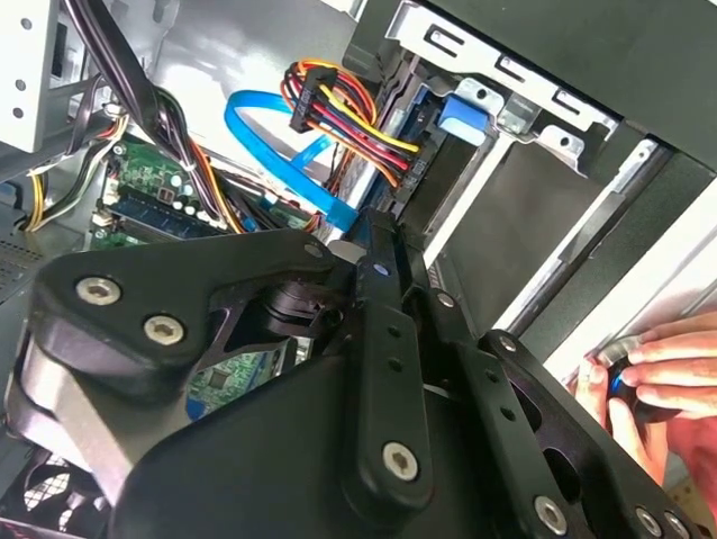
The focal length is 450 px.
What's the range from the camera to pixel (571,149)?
6.3in or so.
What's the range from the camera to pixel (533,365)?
4.5in or so.
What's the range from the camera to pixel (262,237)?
4.1in or so.
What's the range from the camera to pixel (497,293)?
9.3in or so.
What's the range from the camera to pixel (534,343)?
7.3in or so.
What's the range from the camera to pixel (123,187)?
12.6in or so.
